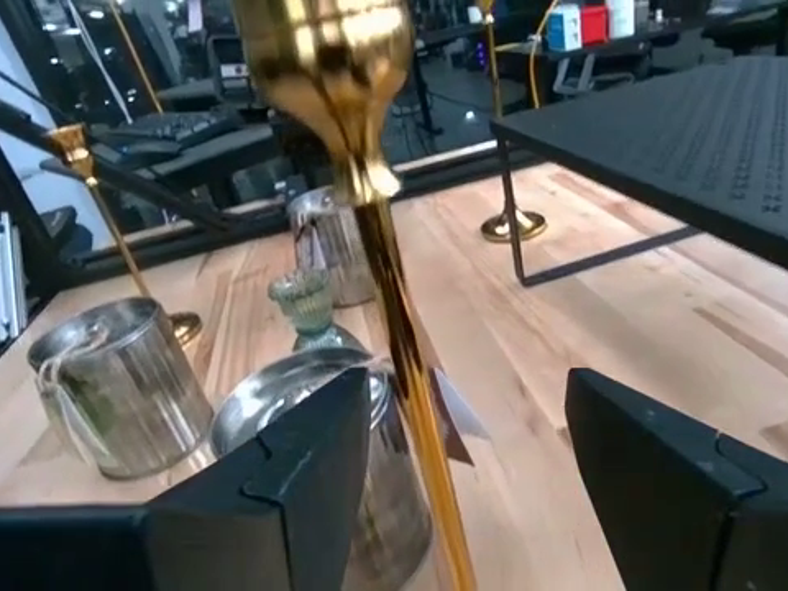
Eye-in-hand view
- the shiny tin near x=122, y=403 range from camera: 31.1 centimeters
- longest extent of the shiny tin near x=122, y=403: 11.5 centimeters
